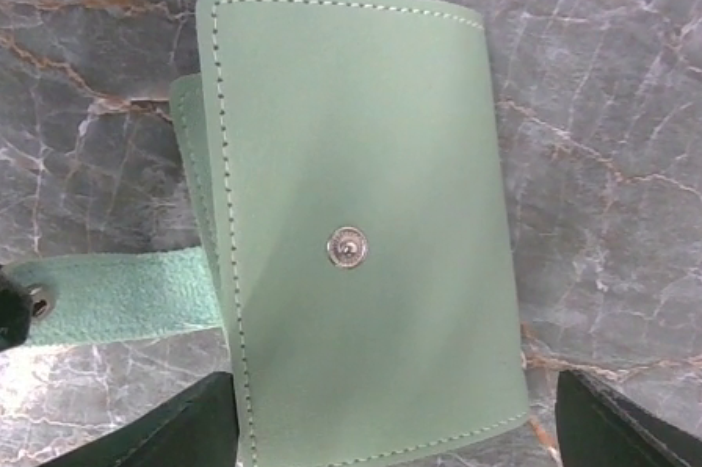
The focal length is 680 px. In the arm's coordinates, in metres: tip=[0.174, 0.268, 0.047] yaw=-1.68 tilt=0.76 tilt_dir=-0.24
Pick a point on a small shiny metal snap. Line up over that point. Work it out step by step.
Small shiny metal snap: pixel (345, 248)
Going straight down, the gripper lands at: (397, 382)
Error right in the picture: about -0.011 m
Error up in the picture: about 0.030 m
Picture right, in the arm's axes = (cos(yaw), sin(yaw)) = (cos(-1.68), sin(-1.68)) = (-0.109, -0.994)
Picture up, in the arm's axes = (-sin(yaw), cos(yaw)) = (0.994, -0.109)
Move = error right * picture right + error up * picture up = -0.011 * (-0.109, -0.994) + 0.030 * (0.994, -0.109) = (0.031, 0.008) m
Target = tip + move = (0.174, 0.268) + (0.031, 0.008) = (0.205, 0.276) m
Length of the move = sqrt(0.031^2 + 0.008^2) = 0.032 m
Lined up before moving (within 0.02 m)? 0.032 >= 0.02, so no
